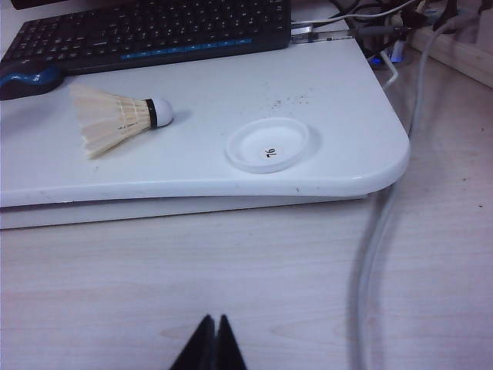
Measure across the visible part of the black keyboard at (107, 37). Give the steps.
Actual span ≈ 43.0 cm
Edge pixels: (7, 49), (290, 16)
Apparent span = √((290 - 7)² + (49 - 16)²) = 285 px
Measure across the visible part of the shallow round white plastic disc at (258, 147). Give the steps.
Actual span ≈ 7.1 cm
Edge pixels: (227, 157), (311, 133)
Apparent span = √((311 - 227)² + (157 - 133)²) = 87 px
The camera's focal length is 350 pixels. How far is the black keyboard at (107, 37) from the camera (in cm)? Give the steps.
Depth = focal length · actual span / apparent span = 350 · 43.0 / 285 = 52.8 cm
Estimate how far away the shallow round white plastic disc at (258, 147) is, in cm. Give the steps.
Depth = focal length · actual span / apparent span = 350 · 7.1 / 87 = 28.6 cm
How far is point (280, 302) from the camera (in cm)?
23.9
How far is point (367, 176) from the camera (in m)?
0.245
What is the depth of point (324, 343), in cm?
21.4
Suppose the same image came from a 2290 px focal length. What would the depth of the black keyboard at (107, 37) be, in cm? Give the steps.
Depth = focal length · actual span / apparent span = 2290 · 43.0 / 285 = 345.5 cm
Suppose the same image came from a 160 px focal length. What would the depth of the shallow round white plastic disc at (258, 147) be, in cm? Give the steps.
Depth = focal length · actual span / apparent span = 160 · 7.1 / 87 = 13.1 cm
